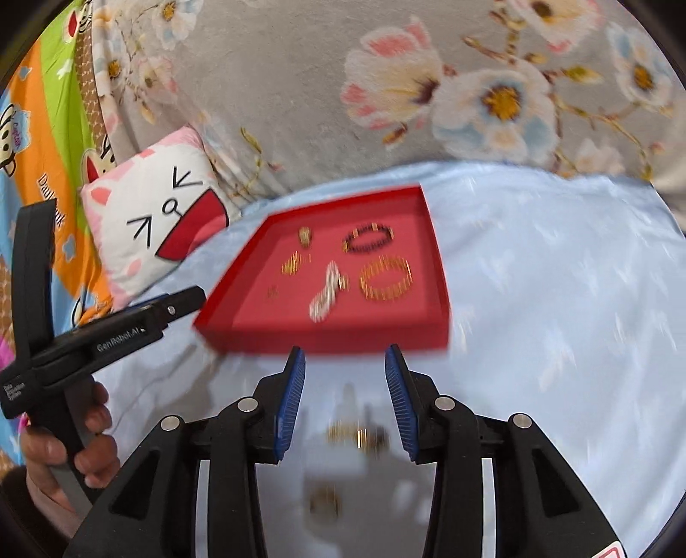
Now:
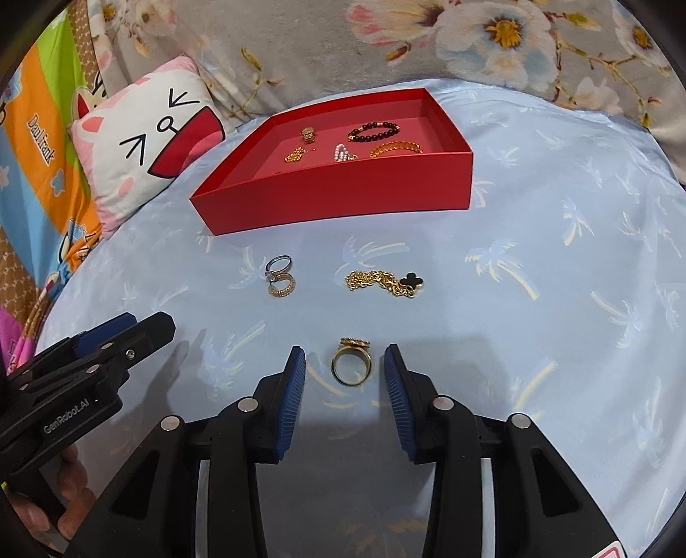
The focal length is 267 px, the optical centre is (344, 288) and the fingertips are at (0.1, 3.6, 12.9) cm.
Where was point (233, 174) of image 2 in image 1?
[232, 290]
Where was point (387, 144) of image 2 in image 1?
[379, 260]
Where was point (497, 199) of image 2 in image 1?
[482, 333]
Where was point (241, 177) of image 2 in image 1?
[240, 290]
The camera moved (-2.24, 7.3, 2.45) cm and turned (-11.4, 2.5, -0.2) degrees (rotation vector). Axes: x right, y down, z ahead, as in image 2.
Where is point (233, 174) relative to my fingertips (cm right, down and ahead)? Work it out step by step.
Match in image 1: (232, 290)
Lens distortion: too large to triangulate
Estimated depth ≈ 26.8 cm
Right of the camera ≈ -12.8 cm
Down from the camera ≈ -13.2 cm
Offset = (right, down, depth) - fingertips = (-12.8, -13.2, 26.8) - (0.1, 3.6, 12.9) = (-12.9, -16.8, 13.9) cm
Would the fingertips close on that exact spot? no
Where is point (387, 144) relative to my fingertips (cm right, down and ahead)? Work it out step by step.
Match in image 1: (379, 260)
Lens distortion: too large to triangulate
Estimated depth ≈ 26.4 cm
Right of the camera ≈ 4.8 cm
Down from the camera ≈ -16.2 cm
Offset = (right, down, depth) - fingertips = (4.8, -16.2, 26.4) - (0.1, 3.6, 12.9) = (4.7, -19.8, 13.5) cm
Would the fingertips close on that exact spot? no
